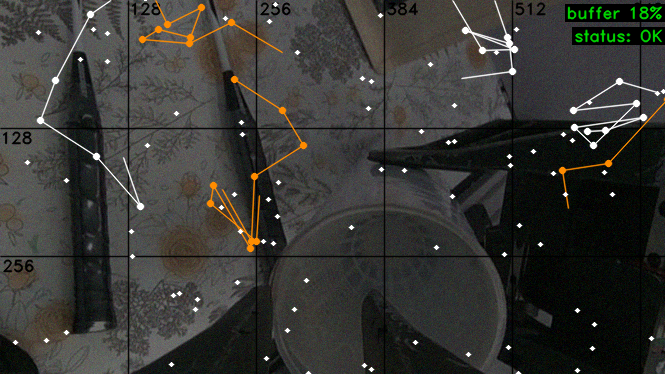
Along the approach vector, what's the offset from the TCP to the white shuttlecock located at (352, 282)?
Around 0.019 m forward.
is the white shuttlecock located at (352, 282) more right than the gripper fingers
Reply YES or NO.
YES.
